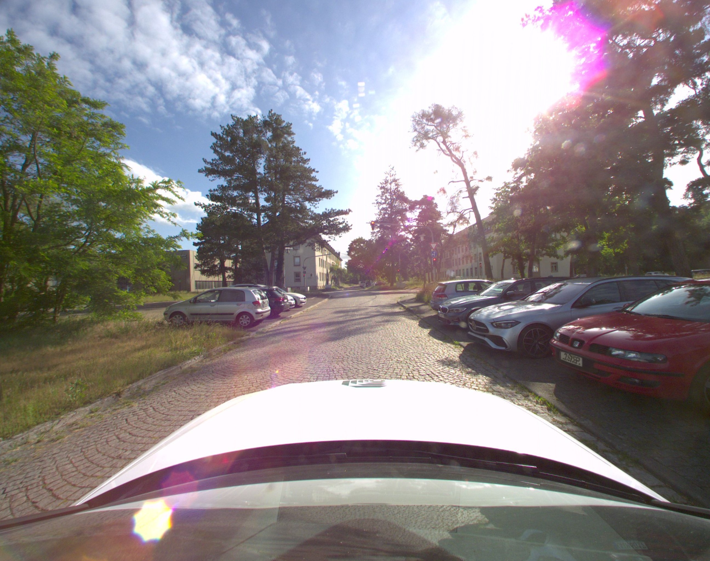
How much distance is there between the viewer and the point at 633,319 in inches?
143

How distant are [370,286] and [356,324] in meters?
45.1

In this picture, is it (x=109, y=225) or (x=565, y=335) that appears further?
(x=109, y=225)

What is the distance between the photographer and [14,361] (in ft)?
19.1

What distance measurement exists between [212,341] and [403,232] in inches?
1757

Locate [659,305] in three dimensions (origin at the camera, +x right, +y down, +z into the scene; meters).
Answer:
(4.24, 0.38, 3.76)

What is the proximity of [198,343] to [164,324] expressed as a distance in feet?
10.7

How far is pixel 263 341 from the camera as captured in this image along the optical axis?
7.53 meters

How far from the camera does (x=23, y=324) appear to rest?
25.6 feet

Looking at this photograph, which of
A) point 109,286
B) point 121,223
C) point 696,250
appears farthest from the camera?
point 696,250

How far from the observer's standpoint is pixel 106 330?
27.4 feet

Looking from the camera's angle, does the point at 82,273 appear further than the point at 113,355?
Yes

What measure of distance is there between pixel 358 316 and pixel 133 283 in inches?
382

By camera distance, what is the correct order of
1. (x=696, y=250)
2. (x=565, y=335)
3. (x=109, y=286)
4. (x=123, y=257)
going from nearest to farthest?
(x=565, y=335) < (x=109, y=286) < (x=123, y=257) < (x=696, y=250)

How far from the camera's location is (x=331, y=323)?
1012 centimetres

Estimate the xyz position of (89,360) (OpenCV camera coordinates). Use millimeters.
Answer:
(-5811, 1722, 5702)

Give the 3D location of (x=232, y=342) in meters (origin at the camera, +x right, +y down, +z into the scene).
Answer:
(-3.57, 1.75, 7.42)

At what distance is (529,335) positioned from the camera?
16.8 feet

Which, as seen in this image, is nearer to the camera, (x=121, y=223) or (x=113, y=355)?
(x=113, y=355)

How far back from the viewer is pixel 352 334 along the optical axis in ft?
25.9

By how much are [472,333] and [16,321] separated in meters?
15.1

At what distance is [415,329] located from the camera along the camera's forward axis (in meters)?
8.55

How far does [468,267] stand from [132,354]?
256 feet
